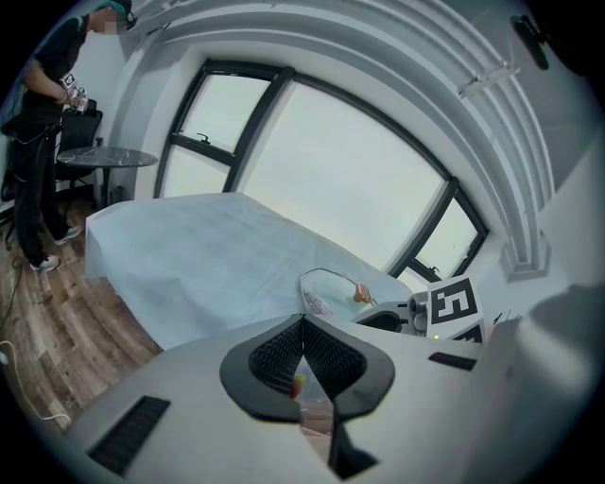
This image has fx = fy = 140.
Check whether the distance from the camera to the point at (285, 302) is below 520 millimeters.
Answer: Yes
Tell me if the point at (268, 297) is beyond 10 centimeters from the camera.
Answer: Yes
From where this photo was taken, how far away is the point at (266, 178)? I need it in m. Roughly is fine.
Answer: 1.11 meters
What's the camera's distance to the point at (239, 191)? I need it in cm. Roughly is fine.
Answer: 117 centimeters
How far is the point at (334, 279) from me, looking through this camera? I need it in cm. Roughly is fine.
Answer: 47 centimeters
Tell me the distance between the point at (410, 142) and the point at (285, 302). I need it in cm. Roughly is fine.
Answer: 142 centimeters
